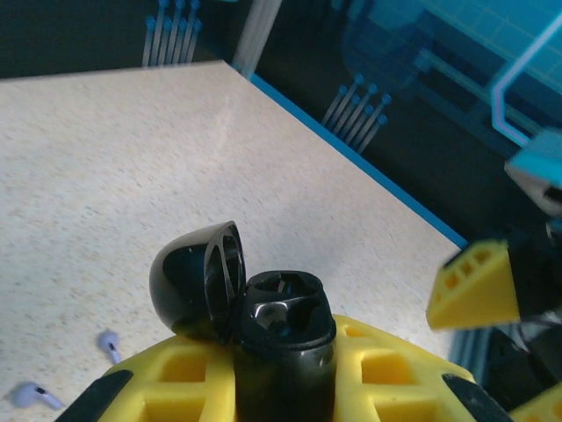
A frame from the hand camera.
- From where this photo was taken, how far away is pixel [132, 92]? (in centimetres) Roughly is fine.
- 58 cm, roughly.
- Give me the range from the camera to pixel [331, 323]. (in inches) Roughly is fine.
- Roughly 3 in.
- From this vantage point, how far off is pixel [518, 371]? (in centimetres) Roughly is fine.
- It's 43 cm away.
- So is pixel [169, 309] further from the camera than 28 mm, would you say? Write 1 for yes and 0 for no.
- 1
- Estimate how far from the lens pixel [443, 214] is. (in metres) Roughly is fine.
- That's 0.73 m.
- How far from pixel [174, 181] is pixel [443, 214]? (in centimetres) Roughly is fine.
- Somewhere around 56 cm.
